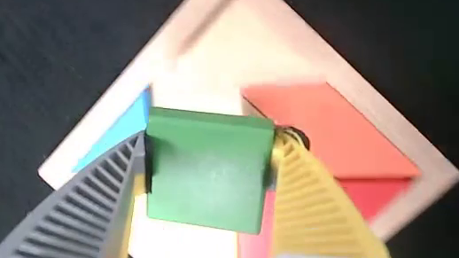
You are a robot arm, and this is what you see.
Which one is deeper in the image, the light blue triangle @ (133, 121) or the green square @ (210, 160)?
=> the light blue triangle
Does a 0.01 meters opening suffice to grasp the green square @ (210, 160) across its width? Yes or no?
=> no
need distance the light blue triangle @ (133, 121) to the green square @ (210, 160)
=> about 0.048 meters
